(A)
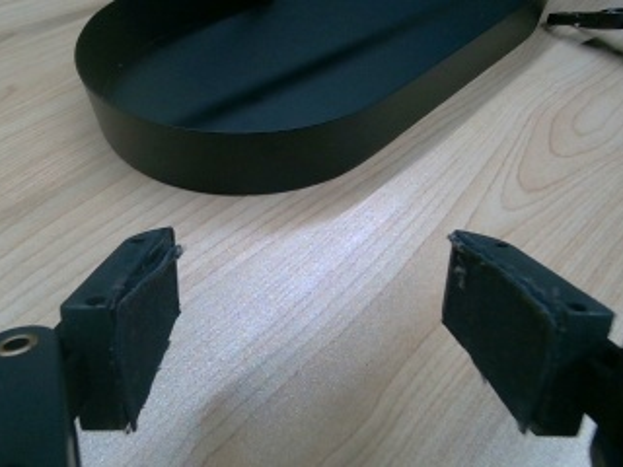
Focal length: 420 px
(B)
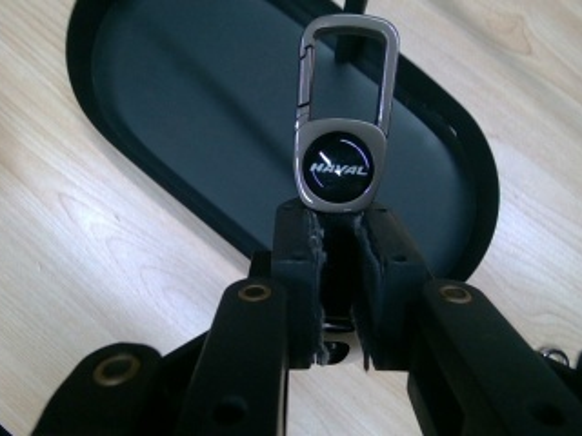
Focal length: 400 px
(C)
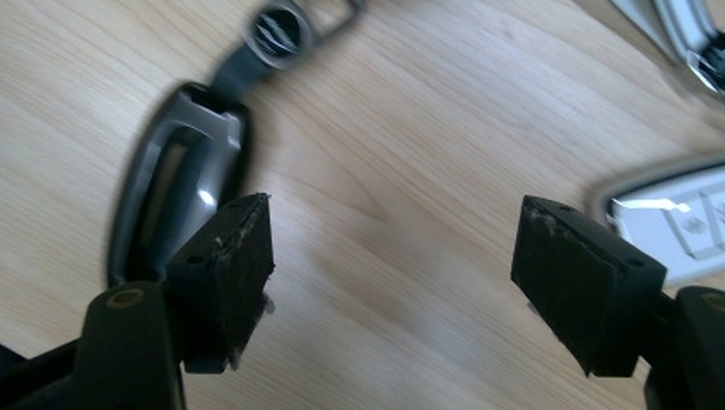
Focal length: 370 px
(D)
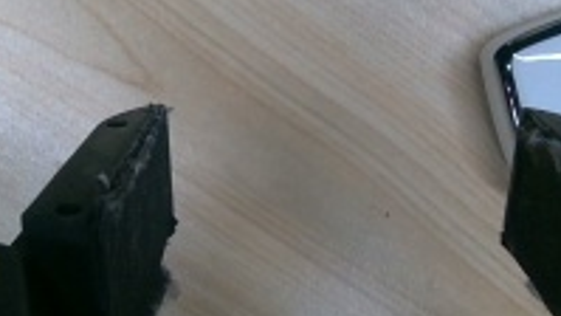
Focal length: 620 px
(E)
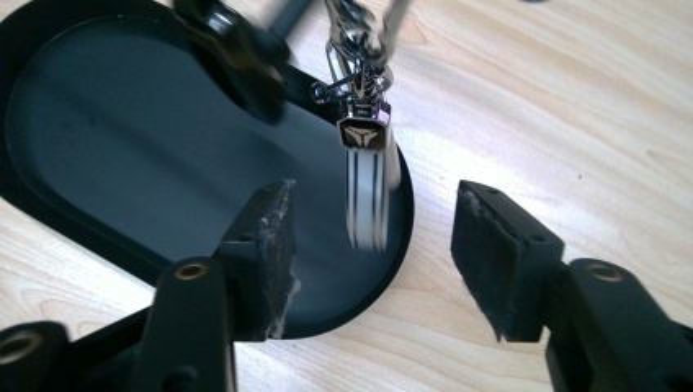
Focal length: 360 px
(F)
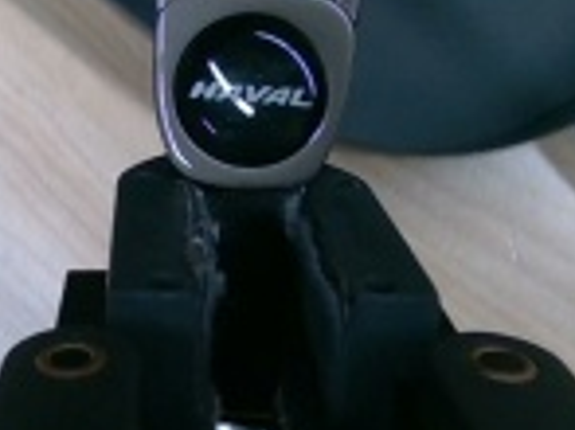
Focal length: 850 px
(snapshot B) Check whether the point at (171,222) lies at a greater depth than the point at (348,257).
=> Yes.
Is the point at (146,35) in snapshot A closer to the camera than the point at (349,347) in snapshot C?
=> No.
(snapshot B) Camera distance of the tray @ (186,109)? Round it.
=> 11 inches.
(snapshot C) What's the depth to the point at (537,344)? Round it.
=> 6 inches.
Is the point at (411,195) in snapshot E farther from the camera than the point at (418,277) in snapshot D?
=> Yes.
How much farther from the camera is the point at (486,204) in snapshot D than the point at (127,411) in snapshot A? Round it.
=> 3 inches.
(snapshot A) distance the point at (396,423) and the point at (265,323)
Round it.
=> 2 inches.
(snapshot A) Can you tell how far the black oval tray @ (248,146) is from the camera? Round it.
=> 6 inches.
